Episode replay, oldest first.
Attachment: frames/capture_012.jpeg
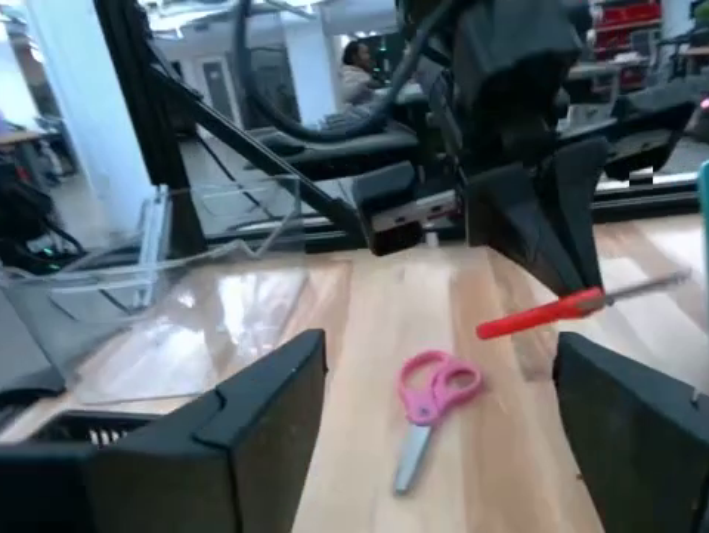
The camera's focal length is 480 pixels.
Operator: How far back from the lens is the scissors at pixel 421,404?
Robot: 11.6 in
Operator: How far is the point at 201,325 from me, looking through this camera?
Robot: 13.0 in
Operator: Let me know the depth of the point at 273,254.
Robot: 15.9 in
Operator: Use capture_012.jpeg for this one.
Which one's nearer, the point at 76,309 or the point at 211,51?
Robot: The point at 76,309
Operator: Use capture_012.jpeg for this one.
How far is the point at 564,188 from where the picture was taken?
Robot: 9.0 in
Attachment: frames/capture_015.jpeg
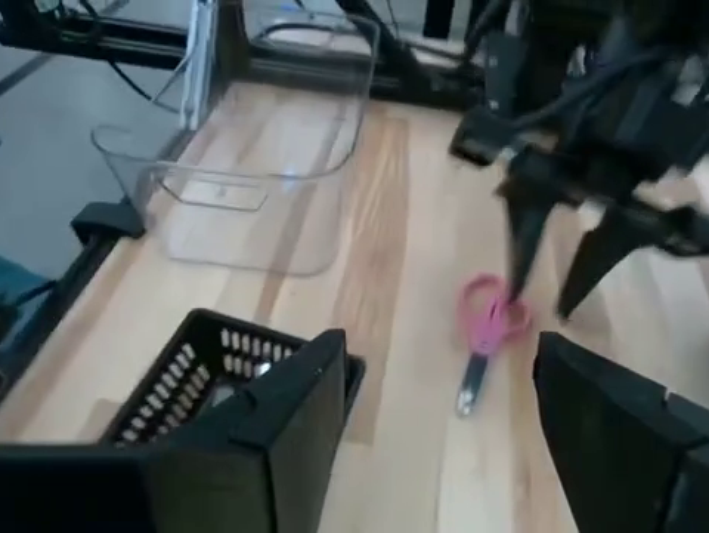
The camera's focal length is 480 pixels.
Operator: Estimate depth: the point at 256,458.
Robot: 2.2 in
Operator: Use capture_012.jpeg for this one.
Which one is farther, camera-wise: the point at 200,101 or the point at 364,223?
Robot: The point at 200,101
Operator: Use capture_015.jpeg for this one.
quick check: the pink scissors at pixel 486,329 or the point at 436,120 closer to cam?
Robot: The pink scissors at pixel 486,329
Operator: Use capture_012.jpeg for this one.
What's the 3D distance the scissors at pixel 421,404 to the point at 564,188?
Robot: 6.1 in
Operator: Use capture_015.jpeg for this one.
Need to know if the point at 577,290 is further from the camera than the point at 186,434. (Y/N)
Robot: Y
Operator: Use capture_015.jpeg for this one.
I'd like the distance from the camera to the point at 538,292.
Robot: 15.1 in
